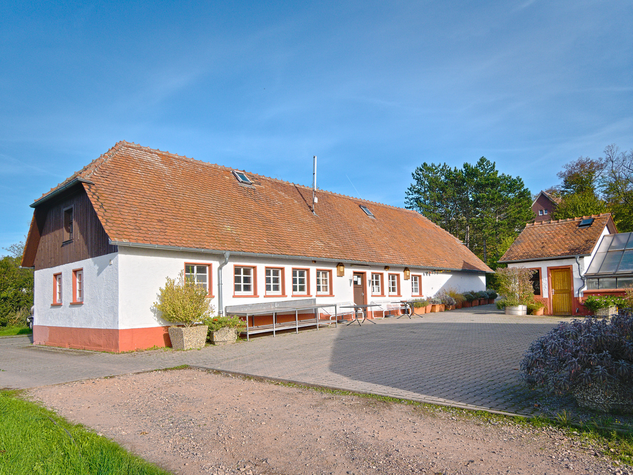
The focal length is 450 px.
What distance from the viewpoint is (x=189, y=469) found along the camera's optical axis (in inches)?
169

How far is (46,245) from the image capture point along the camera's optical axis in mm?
17328

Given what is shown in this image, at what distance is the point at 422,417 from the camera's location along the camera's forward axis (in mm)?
5570

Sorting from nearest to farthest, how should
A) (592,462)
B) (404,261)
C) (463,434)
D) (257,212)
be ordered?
1. (592,462)
2. (463,434)
3. (257,212)
4. (404,261)

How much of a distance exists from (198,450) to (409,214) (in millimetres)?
27177

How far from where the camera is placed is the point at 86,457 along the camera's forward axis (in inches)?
172

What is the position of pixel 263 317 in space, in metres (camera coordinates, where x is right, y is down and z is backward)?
(-1.90, 2.89, -16.30)

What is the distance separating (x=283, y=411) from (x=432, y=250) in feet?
70.4

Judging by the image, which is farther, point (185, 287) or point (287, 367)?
point (185, 287)

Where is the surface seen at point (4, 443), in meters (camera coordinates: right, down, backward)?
(-3.28, 2.17, -4.77)

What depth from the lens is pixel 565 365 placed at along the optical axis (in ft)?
18.4

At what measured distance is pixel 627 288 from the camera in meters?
18.6

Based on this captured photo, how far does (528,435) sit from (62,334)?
1520 cm

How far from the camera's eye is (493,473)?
3.92 meters

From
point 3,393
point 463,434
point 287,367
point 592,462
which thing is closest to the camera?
point 592,462

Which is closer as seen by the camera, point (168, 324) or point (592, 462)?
point (592, 462)

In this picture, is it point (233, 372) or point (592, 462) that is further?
point (233, 372)

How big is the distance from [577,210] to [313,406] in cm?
3127

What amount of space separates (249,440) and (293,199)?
17.1 meters

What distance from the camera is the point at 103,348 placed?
13.1 m

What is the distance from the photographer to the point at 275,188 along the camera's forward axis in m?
21.6

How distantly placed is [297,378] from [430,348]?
4.49m

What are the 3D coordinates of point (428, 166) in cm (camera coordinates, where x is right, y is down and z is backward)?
(1206, -768, -4903)
